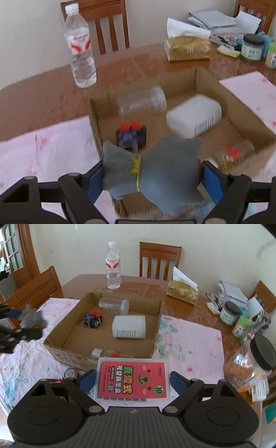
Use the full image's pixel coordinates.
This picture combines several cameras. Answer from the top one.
What's the camera depth reading for the open cardboard box near <248, 112> (centimeters)? -> It's 30.7 cm away.
Say the depth of the point at <12, 61>. (in centimeters) -> Maybe 114.6 cm.
I need to know: is the point at <186, 41> nearer the camera than the point at <252, 126> is? -> nope
Work out which of the point at <137, 175> and the point at <106, 38> is closer to the camera. -> The point at <137, 175> sits closer.
How far from the camera would you say the point at <116, 26> is (centimeters)? -> It's 120.1 cm away.
How far apart are the point at <12, 61> and the open cardboard box near <248, 112> in real space, point to point (centimeters)? -> Approximately 136.5 cm.
